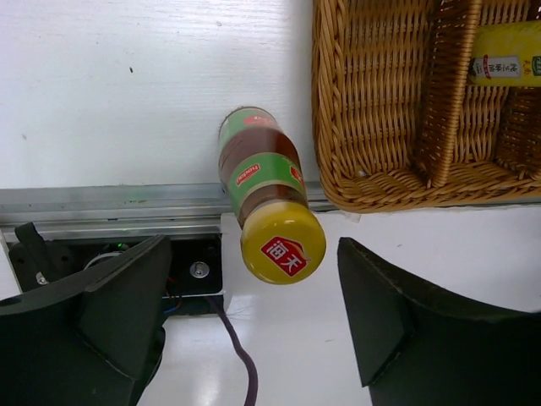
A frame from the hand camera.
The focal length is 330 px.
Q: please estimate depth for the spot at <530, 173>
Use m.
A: 0.279 m
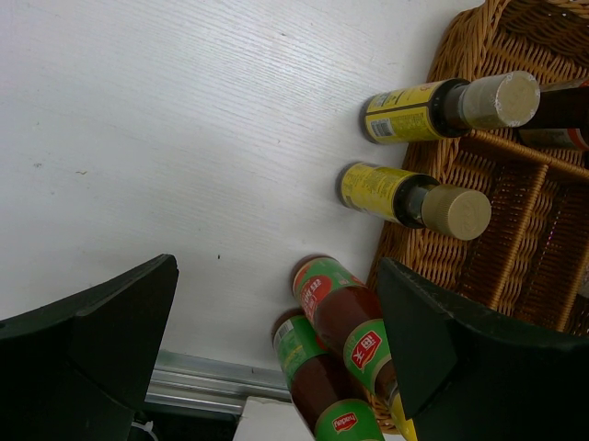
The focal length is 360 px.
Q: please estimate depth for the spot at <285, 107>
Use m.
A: 0.306 m
